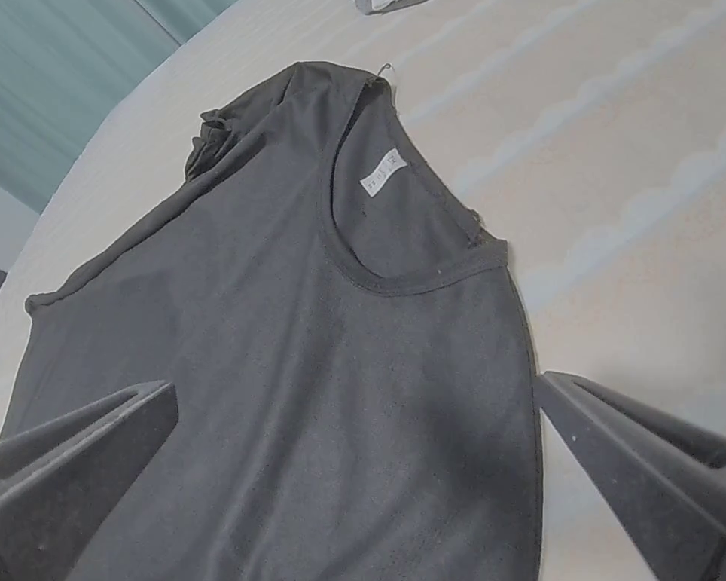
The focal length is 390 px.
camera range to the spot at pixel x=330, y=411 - 0.19 meters
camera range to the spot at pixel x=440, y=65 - 0.26 meters
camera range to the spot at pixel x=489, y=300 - 0.16 meters
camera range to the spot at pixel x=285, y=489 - 0.18 meters
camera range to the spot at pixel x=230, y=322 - 0.25 meters
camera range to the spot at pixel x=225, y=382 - 0.23 meters
